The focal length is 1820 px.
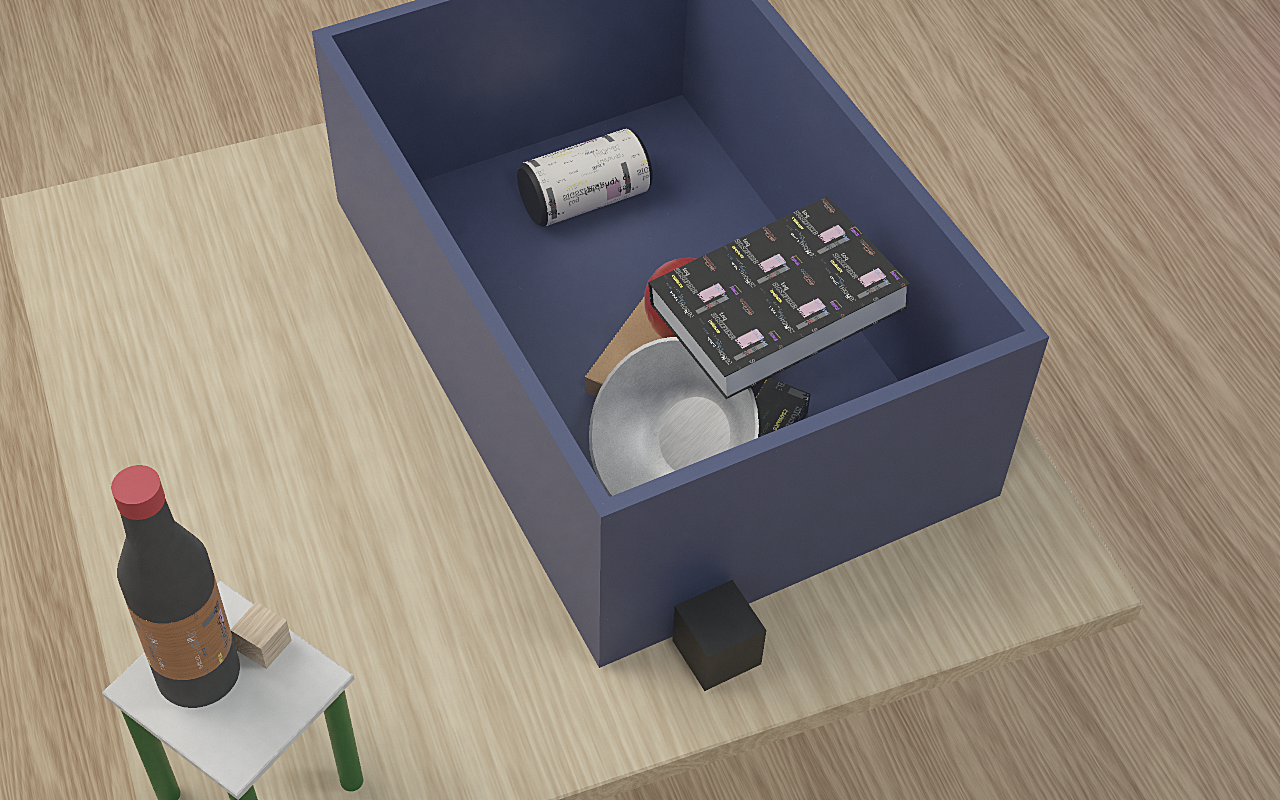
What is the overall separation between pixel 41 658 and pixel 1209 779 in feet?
4.61

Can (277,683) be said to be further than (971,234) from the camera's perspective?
No

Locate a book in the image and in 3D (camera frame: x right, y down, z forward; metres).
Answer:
(778, 296), at (0.116, -0.087, 1.526)

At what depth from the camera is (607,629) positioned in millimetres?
1468

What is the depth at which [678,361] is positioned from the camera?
1579 millimetres

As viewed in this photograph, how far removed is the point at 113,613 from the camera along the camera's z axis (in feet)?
5.03

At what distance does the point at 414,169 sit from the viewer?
6.022ft

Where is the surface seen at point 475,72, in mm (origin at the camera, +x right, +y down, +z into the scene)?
(-161, -320, 1777)

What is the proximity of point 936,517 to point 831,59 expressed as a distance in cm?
146.8

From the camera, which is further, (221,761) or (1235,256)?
(1235,256)

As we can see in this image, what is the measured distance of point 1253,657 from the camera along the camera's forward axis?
2248 mm

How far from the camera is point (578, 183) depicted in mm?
1778

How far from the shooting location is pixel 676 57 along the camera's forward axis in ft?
6.22

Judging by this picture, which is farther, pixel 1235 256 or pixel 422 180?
pixel 1235 256

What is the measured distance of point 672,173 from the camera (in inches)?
73.53

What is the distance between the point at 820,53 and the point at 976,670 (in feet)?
5.22

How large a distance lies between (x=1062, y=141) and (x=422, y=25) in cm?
140.2

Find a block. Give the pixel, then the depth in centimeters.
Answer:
(718, 635), 146.9 centimeters

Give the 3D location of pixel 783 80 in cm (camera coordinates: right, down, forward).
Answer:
(13.4, -29.9, 170.4)
